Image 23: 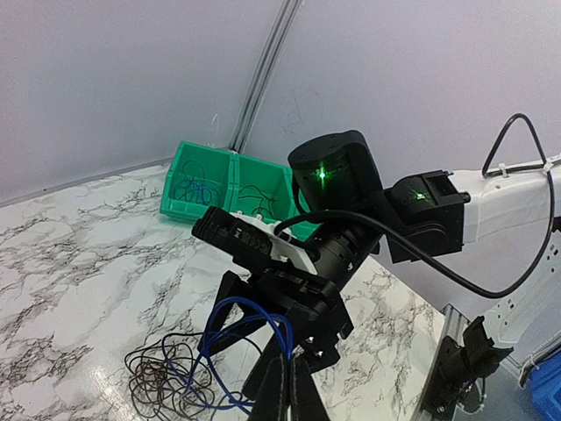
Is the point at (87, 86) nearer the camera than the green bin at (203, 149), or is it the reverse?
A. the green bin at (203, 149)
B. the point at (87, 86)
B
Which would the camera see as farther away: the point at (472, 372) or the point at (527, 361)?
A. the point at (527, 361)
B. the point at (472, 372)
A
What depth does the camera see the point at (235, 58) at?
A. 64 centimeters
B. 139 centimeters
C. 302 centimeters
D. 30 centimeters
A
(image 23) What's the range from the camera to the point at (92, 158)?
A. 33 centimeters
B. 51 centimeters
B
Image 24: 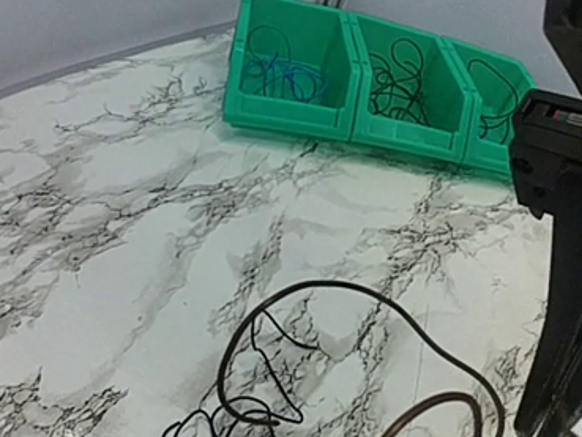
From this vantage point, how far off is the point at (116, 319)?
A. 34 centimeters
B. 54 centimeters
A
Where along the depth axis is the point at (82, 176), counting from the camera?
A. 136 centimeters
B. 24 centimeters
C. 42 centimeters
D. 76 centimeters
C
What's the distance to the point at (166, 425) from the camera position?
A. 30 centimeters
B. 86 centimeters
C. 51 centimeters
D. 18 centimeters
A
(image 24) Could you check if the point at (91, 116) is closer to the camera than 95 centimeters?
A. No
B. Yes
B
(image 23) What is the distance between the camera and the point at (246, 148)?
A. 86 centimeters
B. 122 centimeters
A
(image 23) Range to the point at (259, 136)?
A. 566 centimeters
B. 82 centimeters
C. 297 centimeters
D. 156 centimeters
B
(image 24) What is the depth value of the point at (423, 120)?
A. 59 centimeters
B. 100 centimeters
A
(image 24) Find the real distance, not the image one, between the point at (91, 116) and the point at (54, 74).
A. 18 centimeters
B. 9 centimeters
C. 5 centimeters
B
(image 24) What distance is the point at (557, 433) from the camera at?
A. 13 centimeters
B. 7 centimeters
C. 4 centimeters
A
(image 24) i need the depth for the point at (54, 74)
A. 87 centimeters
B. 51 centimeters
B
